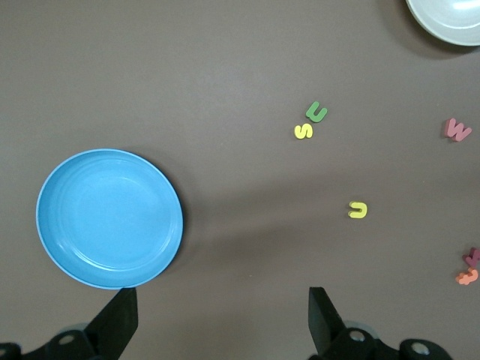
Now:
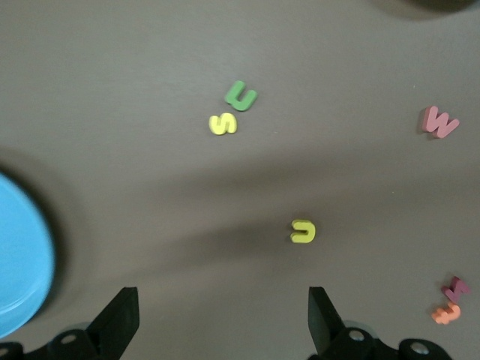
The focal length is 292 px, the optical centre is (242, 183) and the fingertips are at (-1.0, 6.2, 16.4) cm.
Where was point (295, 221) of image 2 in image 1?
[351, 202]
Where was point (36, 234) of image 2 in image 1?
[172, 207]
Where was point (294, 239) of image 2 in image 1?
[351, 215]
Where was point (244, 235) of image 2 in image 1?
[314, 213]
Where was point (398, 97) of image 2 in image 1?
[426, 112]
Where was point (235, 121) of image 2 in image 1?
[311, 129]
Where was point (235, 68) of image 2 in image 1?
[312, 92]
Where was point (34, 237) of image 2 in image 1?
[169, 210]
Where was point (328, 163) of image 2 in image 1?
[376, 159]
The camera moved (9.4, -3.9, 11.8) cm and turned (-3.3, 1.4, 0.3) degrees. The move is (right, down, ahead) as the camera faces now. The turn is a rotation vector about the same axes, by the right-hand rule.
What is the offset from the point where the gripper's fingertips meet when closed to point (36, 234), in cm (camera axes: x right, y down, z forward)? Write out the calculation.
In image 1: (172, 207)
Lens distortion: small
Corrected for the turn = (172, 207) rotated by (3.3, -1.4, -0.3) degrees = (165, 191)
Disparity in x = 165 − 36 = 129 px
Pixels from centre = 165 − 242 = -77 px
Depth = (focal length × move right − pixels from centre × move ahead) ÷ disparity = (292 × 9.4 − (-77) × 11.8) ÷ 129 = (2744.8 − (-908.6)) ÷ 129 = 3653.4 ÷ 129 = 28.3 cm
Right of the camera ≈ -20.2 cm
Down from the camera ≈ 5.0 cm
Offset = (right, down, depth) − fingertips = (-20.2, 5.0, 28.3) − (-1.0, 6.2, 16.4) = (-19.2, -1.2, 11.9) cm
If I closed now, would that point be between the fingertips? no
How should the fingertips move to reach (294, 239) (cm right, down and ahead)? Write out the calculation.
In image 1: (351, 215)
Lens distortion: small
Corrected for the turn = (351, 215) rotated by (3.3, -1.4, -0.3) degrees = (343, 197)
Disparity in x = 343 − 294 = 49 px
Pixels from centre = 343 − 242 = 101 px
Depth = (focal length × move right − pixels from centre × move ahead) ÷ disparity = (292 × 9.4 − 101 × 11.8) ÷ 49 = (2744.8 − 1191.8) ÷ 49 = 1553 ÷ 49 = 31.7 cm
Right of the camera = (x − centre x) × depth ÷ focal length = (294 − 242) × 31.7 ÷ 292 = 5.6 cm
Down from the camera = (y − centre y) × depth ÷ focal length = (239 − 183) × 31.7 ÷ 292 = 6.1 cm
Offset = (right, down, depth) − fingertips = (5.6, 6.1, 31.7) − (-1.0, 6.2, 16.4) = (6.6, -0.1, 15.3) cm
If I closed now, would that point be between the fingertips? no
